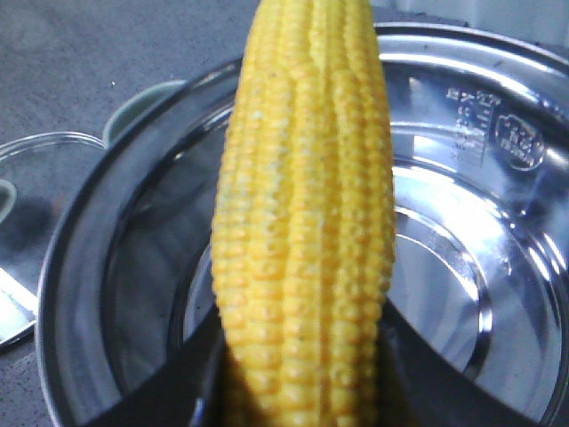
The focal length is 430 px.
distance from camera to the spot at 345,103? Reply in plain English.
I'd estimate 9.5 cm.
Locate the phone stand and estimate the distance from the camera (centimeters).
I don't see any phone stand in this image.
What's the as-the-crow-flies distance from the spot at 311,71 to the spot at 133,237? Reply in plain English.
13.4 cm or so.
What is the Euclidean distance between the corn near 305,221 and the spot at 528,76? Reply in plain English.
I'd say 16.9 cm.
